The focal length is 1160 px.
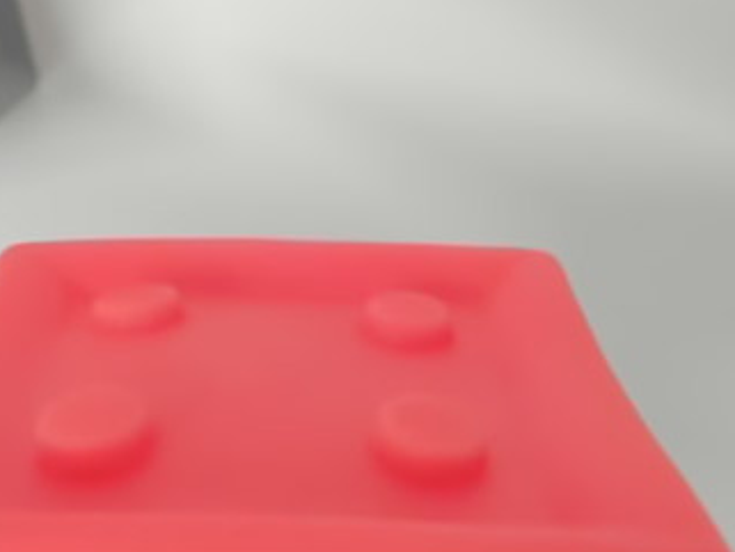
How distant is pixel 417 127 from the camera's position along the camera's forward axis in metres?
0.227

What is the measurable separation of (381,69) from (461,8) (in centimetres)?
1.9

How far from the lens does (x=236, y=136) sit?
225 mm

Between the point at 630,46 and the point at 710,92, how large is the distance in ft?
0.060

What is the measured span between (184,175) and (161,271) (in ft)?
0.417

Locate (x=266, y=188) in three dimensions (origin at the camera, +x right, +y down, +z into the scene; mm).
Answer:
(-20, -17, 228)

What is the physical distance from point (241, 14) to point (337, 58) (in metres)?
0.020

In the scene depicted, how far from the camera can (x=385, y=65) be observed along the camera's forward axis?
222 mm

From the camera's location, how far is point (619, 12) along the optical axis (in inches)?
8.75

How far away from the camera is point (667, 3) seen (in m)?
0.222

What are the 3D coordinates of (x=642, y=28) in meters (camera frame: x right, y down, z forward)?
(0.052, -0.047, 0.223)

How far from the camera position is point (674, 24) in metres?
0.224

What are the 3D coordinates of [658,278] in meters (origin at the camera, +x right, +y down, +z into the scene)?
(0.059, 0.000, 0.239)

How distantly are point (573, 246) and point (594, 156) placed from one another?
1.9 centimetres

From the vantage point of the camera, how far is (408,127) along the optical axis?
0.743ft

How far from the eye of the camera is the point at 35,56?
0.218 metres

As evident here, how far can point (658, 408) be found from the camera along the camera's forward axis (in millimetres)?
248

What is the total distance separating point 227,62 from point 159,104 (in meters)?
0.016
